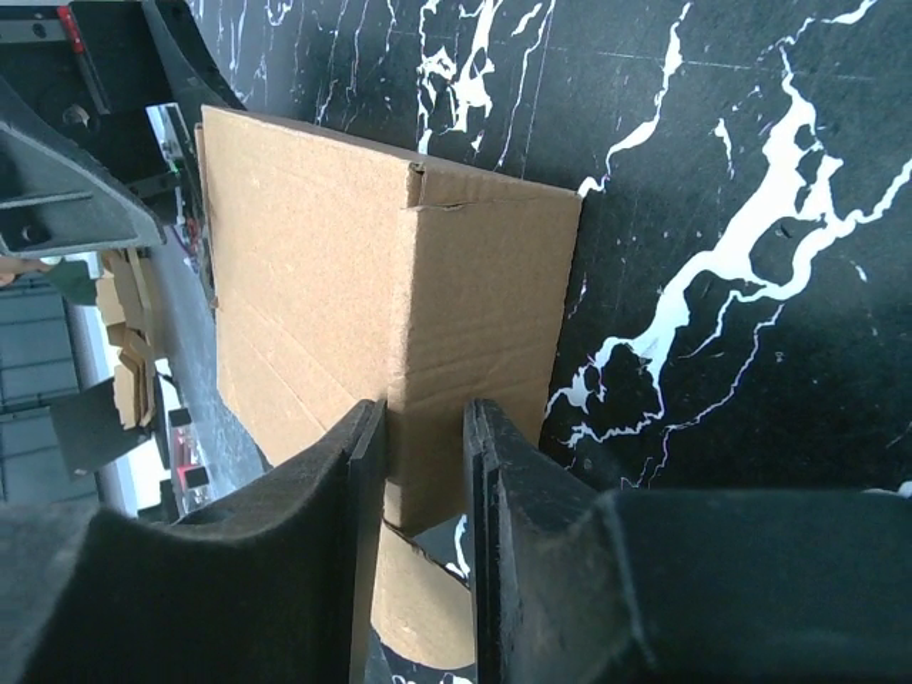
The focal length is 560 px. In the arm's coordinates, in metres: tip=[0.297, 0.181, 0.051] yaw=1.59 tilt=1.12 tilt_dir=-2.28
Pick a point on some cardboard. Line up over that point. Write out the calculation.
Cardboard: at (358, 272)
Where the gripper would land: (536, 385)
Offset right in the picture ≈ -0.014 m
Offset up in the picture ≈ 0.036 m
Picture right, in the arm's axes = (cos(yaw), sin(yaw)) = (cos(1.59), sin(1.59)) = (-0.019, 1.000)
Picture up, in the arm's axes = (-sin(yaw), cos(yaw)) = (-1.000, -0.019)
Move = offset right · picture right + offset up · picture up = -0.014 · (-0.019, 1.000) + 0.036 · (-1.000, -0.019) = (-0.036, -0.015) m
New position = tip + move = (0.297, 0.181) + (-0.036, -0.015) = (0.261, 0.166) m
Distance to move = √((-0.036)² + (-0.015)²) = 0.039 m
Lined up to begin with (within 0.02 m)? 0.039 ≥ 0.02, so no
